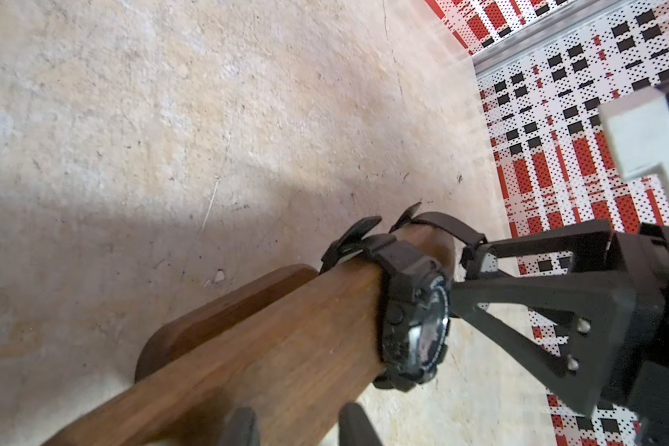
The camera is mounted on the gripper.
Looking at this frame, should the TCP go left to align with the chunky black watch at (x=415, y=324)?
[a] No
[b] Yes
[a]
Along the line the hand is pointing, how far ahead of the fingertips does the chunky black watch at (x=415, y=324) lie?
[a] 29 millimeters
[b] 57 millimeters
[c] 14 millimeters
[b]
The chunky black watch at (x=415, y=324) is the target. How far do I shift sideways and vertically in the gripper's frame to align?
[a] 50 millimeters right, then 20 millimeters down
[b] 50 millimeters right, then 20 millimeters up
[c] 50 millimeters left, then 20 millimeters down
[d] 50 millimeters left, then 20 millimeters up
[a]
